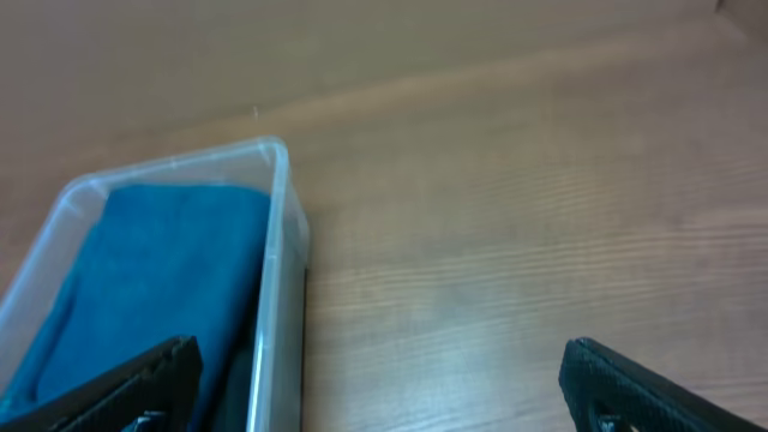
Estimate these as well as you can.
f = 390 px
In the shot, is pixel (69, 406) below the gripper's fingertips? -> Yes.
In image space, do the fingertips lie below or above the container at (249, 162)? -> Below.
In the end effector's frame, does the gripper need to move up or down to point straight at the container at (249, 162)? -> Down.
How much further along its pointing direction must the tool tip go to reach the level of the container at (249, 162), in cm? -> 37.3cm.
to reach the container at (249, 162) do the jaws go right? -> No.
